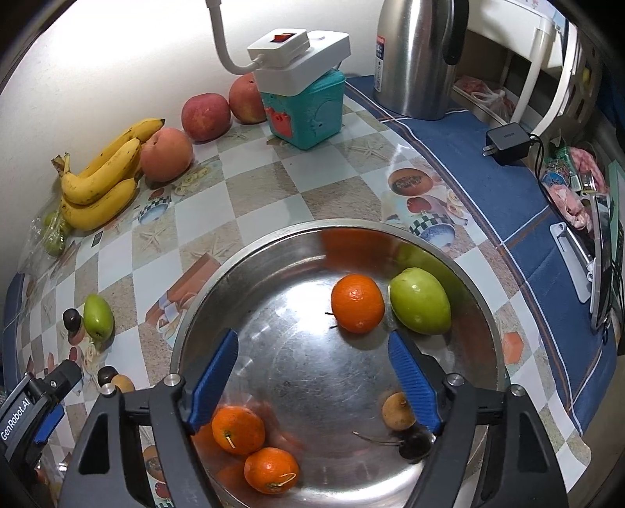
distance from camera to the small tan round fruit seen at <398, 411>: 12.7 centimetres
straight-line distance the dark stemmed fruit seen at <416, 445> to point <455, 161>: 30.3 centimetres
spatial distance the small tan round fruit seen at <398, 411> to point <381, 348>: 5.1 centimetres
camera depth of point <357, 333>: 15.8 centimetres
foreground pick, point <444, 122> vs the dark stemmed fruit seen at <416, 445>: the dark stemmed fruit seen at <416, 445>
